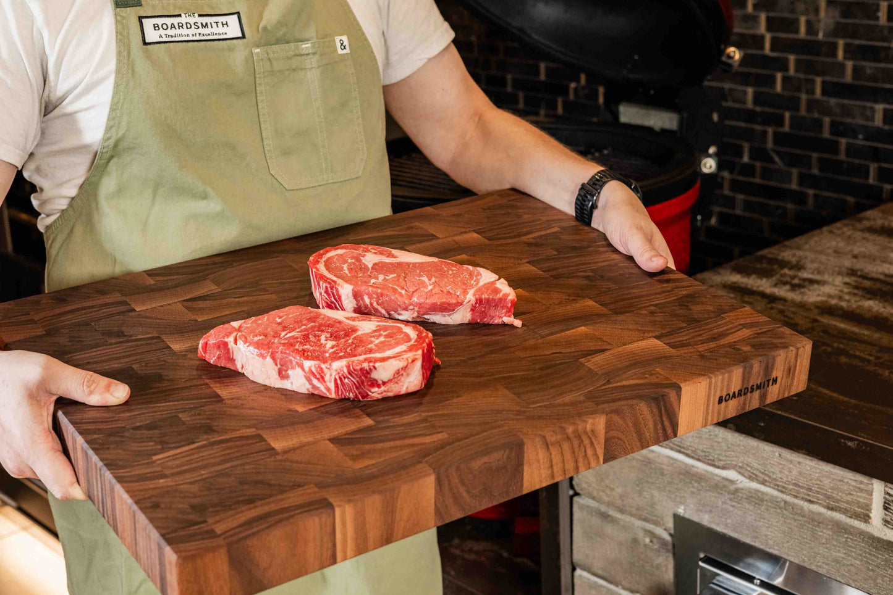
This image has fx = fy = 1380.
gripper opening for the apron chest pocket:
0.10 metres.
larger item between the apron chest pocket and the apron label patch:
The apron chest pocket.
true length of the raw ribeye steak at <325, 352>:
0.20 metres.
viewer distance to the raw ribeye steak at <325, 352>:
1.12 metres.
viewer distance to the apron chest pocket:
1.39 metres.
